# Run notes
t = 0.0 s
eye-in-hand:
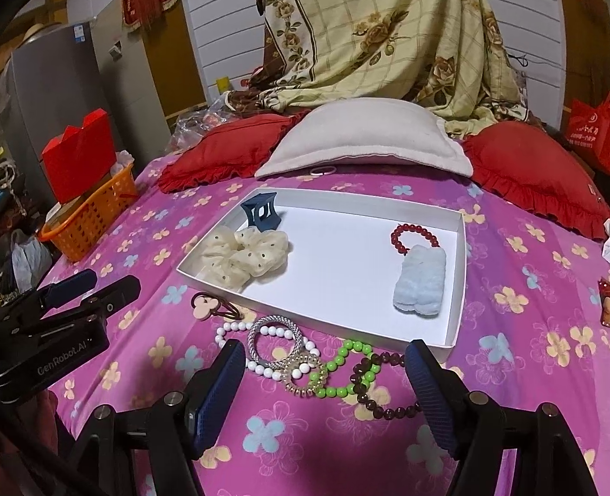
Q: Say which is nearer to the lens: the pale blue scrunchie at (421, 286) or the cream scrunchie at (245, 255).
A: In the depth comparison of the pale blue scrunchie at (421, 286) and the cream scrunchie at (245, 255), the closer one is the pale blue scrunchie.
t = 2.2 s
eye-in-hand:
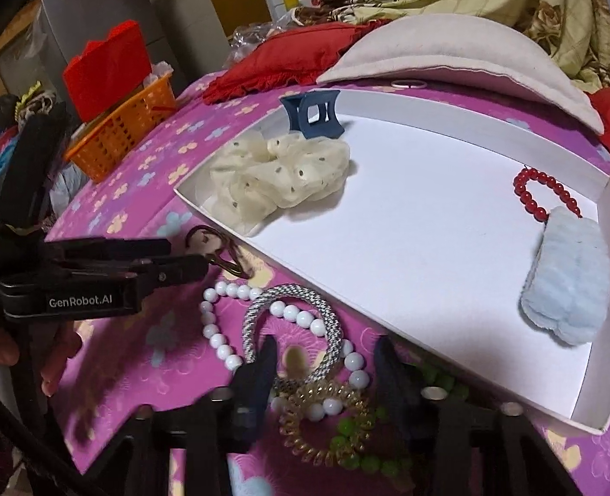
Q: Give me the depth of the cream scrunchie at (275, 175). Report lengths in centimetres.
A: Measured from the camera, the cream scrunchie at (275, 175) is 17.7cm away.
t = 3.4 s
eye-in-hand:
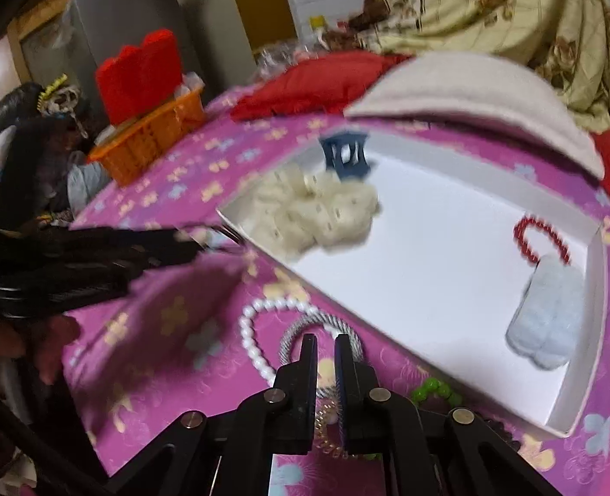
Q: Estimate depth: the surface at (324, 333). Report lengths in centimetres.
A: The distance between the camera and the surface at (324, 333) comes out to 18.0cm.
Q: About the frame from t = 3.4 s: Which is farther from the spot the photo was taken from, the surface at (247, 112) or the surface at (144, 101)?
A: Of the surface at (247, 112) and the surface at (144, 101), the more remote from the camera is the surface at (247, 112).
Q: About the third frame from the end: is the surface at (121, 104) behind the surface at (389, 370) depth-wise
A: yep
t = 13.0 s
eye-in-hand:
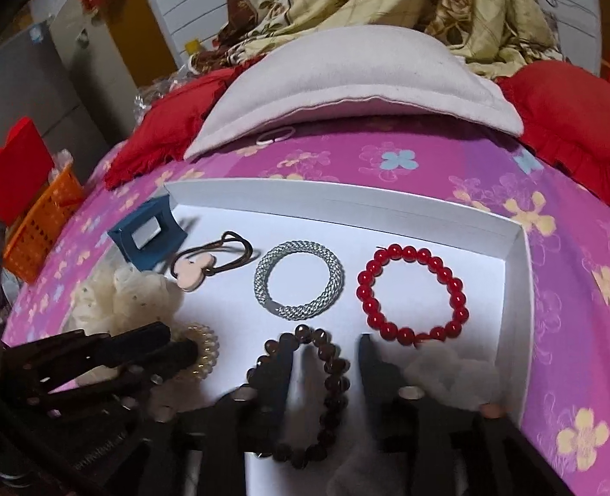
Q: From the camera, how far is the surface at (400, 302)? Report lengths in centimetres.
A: From the lens, the surface at (400, 302) is about 14.2cm away.
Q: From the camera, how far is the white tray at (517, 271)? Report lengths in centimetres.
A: The range from the camera to the white tray at (517, 271) is 11.2cm.
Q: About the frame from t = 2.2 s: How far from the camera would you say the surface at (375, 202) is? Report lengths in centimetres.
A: Along the camera's viewing axis, the surface at (375, 202) is 18.4cm out.
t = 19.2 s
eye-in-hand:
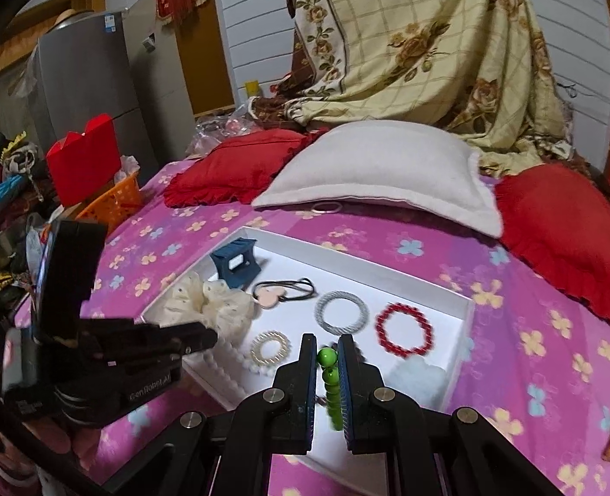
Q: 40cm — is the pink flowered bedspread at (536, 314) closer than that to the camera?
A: yep
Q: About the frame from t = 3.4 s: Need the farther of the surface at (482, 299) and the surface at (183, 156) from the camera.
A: From the camera's viewpoint, the farther of the surface at (482, 299) and the surface at (183, 156) is the surface at (183, 156).
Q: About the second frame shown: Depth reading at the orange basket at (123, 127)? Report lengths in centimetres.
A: The distance from the camera to the orange basket at (123, 127) is 44.4cm.
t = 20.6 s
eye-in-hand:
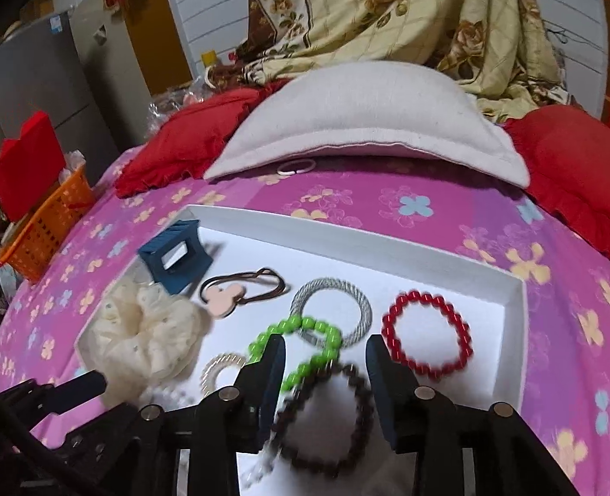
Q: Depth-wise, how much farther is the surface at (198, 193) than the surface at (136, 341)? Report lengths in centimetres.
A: Compared with the surface at (136, 341), the surface at (198, 193) is farther from the lens by 20.8cm.
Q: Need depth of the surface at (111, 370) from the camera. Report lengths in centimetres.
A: From the viewpoint of this photo, the surface at (111, 370) is 15.8cm away.
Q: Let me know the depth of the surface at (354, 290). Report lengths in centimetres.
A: The z-distance from the camera to the surface at (354, 290) is 19.6cm.
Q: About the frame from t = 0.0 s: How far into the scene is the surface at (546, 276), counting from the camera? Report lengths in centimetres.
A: The depth of the surface at (546, 276) is 24.0cm.
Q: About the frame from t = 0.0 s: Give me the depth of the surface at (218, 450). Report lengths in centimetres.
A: The estimated depth of the surface at (218, 450) from the camera is 17.8cm.
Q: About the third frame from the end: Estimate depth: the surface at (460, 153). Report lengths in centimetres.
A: The surface at (460, 153) sits 21.8cm from the camera.
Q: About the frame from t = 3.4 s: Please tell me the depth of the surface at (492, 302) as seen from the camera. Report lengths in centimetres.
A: The surface at (492, 302) has a depth from the camera of 15.8cm.
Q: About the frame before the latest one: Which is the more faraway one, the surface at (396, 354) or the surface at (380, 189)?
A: Between the surface at (396, 354) and the surface at (380, 189), the object deeper in the scene is the surface at (380, 189).
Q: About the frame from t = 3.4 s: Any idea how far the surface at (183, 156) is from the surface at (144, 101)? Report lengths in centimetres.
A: As the crow flies, the surface at (183, 156) to the surface at (144, 101) is 17.3cm.
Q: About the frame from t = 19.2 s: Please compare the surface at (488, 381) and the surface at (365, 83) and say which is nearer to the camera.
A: The surface at (488, 381) and the surface at (365, 83) differ in depth, and the closer of them is the surface at (488, 381).
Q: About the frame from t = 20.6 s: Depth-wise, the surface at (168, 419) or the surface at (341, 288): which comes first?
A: Checking the surface at (168, 419) against the surface at (341, 288), the one with less depth is the surface at (168, 419).
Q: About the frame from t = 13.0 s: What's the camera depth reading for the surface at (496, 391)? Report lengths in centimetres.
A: The image puts the surface at (496, 391) at a depth of 8.2cm.
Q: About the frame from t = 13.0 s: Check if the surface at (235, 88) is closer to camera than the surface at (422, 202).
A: nope
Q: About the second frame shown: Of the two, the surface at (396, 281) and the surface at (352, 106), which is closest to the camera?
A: Between the surface at (396, 281) and the surface at (352, 106), the one closer to the camera is the surface at (396, 281).
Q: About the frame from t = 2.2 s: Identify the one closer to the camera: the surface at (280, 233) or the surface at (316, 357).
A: When the surface at (280, 233) and the surface at (316, 357) are compared by distance to the camera, the closer is the surface at (316, 357).
